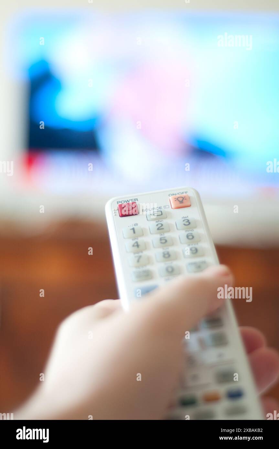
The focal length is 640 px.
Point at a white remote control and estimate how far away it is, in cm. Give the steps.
Pixel: (155, 262)
Edge pixels: (139, 194), (233, 419)
Size in pixels = sqrt((233 - 139)**2 + (419 - 194)**2) = 244 px
Real size ~ 12.5 cm
Distance from the camera = focal length * real size / size in pixels = 640 * 12.5 / 244 = 32.8 cm
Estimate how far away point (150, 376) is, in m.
0.297
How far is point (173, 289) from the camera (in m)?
0.302
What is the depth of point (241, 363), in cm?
31.1
